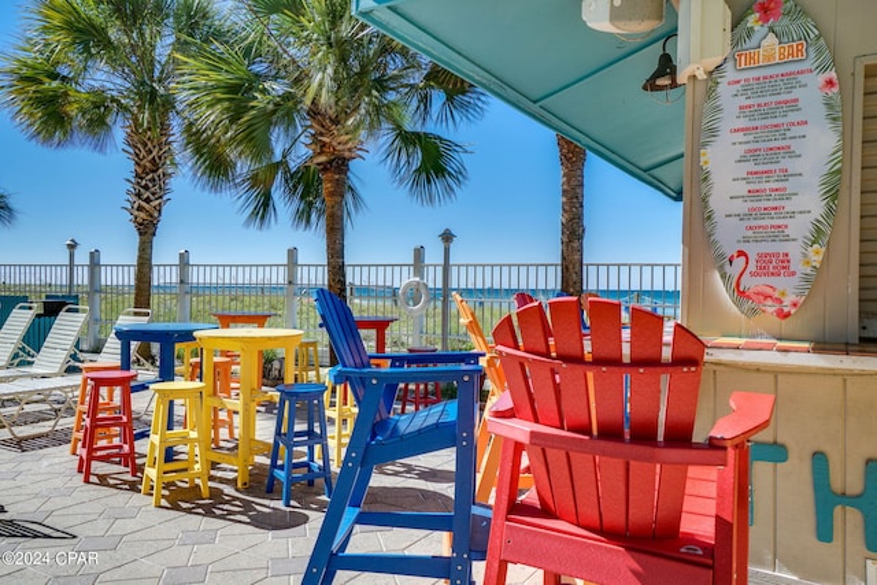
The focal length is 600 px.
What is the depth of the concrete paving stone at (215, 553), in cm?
279.9
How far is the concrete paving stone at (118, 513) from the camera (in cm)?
332.0
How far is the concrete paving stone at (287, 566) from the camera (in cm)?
266.5
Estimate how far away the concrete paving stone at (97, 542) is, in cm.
288.7
